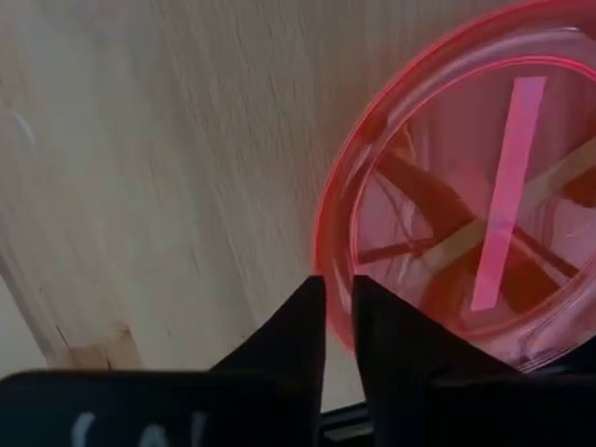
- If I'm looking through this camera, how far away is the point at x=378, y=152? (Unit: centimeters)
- 15.0 cm from the camera.
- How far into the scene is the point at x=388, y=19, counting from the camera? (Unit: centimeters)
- 15.9 cm.
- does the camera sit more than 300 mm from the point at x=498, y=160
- No
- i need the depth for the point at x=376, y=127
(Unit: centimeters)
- Somewhere near 14.6 cm.
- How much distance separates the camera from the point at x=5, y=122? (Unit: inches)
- 6.2 in from the camera.
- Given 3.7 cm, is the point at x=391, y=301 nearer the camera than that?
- No
